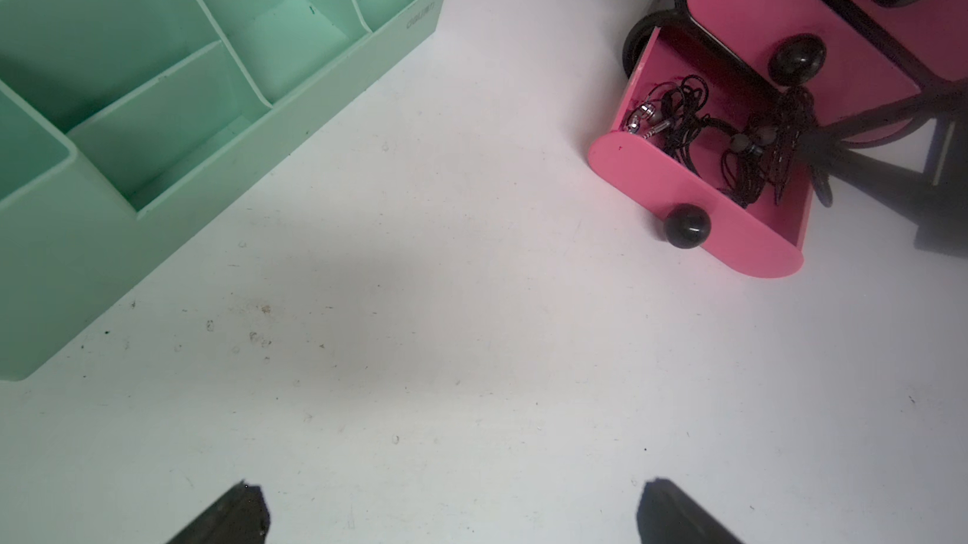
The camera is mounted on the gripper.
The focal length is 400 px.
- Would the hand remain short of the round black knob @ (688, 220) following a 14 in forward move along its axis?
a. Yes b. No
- b
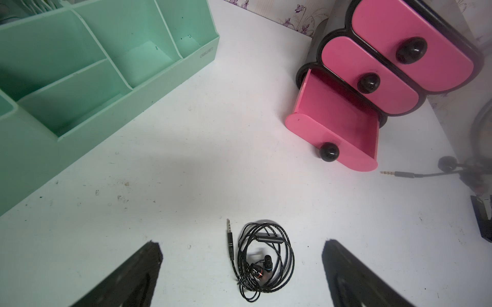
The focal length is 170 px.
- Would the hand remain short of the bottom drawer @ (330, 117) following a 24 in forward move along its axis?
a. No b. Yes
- a
